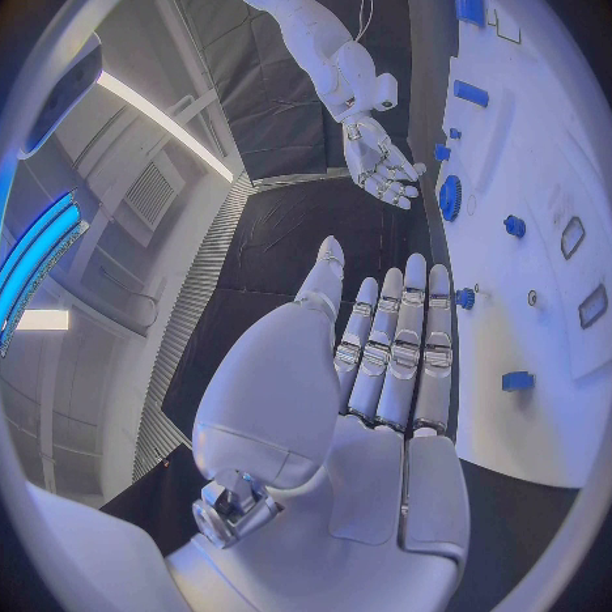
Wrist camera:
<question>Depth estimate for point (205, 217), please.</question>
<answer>175.4 centimetres</answer>
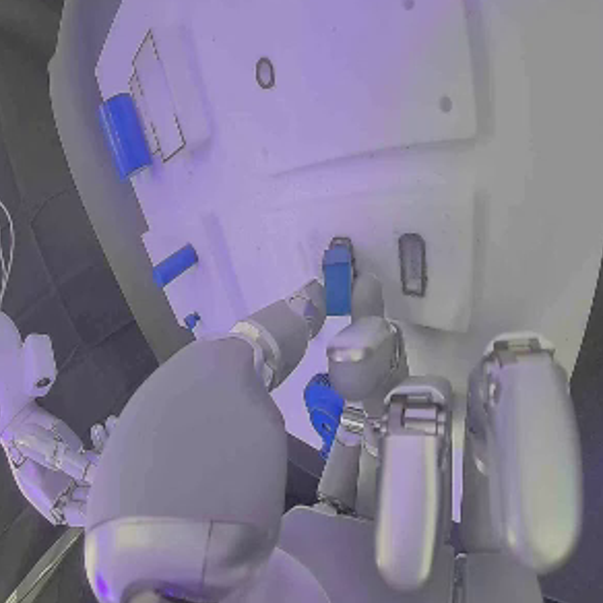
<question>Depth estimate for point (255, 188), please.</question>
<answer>17.0 centimetres</answer>
